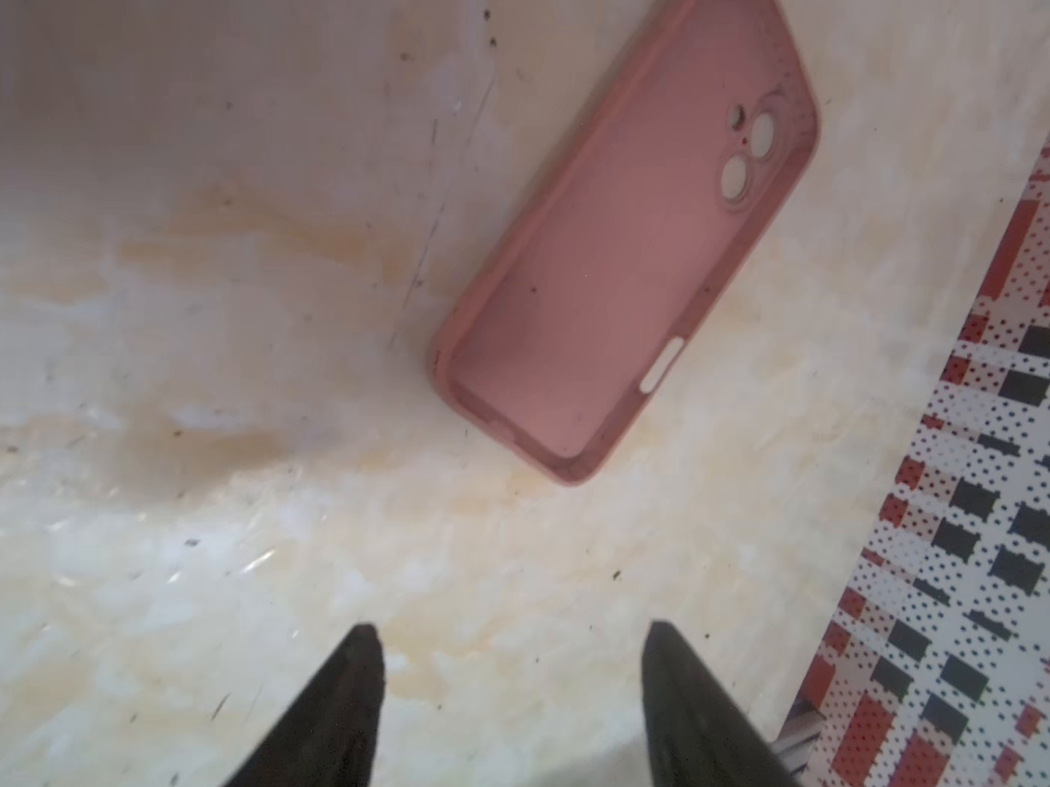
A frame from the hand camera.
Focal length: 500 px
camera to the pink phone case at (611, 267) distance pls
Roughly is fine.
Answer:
6 inches, roughly.
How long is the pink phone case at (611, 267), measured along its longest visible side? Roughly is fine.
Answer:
It comes to about 6 inches.
